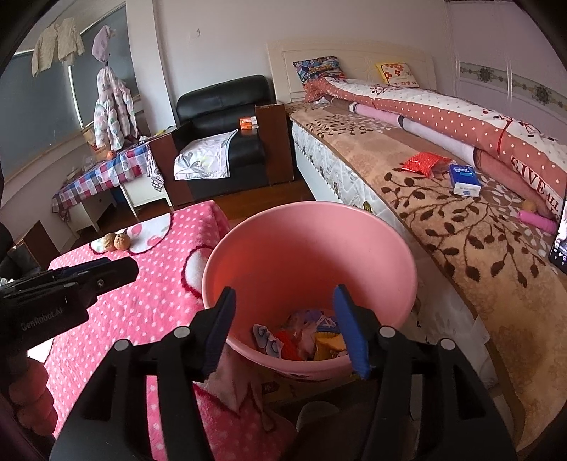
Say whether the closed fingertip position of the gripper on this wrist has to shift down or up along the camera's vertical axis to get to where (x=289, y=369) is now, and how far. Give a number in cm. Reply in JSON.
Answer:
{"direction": "down", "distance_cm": 6.0}

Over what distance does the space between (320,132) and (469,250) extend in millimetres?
657

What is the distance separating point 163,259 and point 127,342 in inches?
10.40

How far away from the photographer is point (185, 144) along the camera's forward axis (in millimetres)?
1322

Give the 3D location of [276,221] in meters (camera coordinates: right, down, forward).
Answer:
(-0.011, -0.017, 0.300)

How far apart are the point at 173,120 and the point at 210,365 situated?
6.806ft

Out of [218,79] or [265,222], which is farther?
[218,79]

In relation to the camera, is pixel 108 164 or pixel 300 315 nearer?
pixel 300 315

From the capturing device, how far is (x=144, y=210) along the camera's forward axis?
1.519m

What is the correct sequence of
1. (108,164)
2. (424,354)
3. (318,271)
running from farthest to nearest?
(108,164)
(318,271)
(424,354)

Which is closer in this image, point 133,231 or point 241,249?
point 241,249

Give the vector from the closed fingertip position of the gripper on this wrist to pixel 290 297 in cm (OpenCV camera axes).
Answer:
(0.8, 7.2, 23.2)

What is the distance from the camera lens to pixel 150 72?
4.039ft

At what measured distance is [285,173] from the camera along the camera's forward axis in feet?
4.596

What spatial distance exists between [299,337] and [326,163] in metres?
0.605

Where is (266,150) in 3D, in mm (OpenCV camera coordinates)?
(-114, -516, 1287)

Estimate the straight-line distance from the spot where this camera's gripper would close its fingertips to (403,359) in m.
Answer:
0.082

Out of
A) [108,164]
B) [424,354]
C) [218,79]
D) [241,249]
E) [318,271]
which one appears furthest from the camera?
[218,79]

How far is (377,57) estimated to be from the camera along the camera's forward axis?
1349 mm

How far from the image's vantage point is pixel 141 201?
4.720 ft

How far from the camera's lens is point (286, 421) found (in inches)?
10.34

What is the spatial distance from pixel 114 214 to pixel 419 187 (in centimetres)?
225.9

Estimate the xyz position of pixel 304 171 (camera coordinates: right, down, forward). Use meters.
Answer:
(0.115, -0.353, 1.202)

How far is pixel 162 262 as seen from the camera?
11.49 inches

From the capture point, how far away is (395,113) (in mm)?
607

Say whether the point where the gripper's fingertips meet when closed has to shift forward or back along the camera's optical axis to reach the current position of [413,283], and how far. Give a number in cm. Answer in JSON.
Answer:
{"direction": "forward", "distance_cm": 4.0}

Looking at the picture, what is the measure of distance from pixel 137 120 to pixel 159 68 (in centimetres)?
52.9
